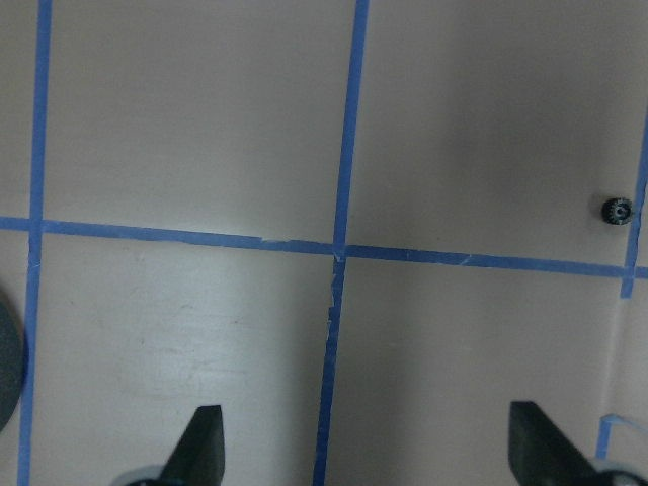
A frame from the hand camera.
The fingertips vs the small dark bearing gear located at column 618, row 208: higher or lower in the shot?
Lower.
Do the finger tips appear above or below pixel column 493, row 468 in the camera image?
Above.
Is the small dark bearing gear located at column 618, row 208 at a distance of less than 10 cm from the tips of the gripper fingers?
No.
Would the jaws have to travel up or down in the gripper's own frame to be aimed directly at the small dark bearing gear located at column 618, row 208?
Up.
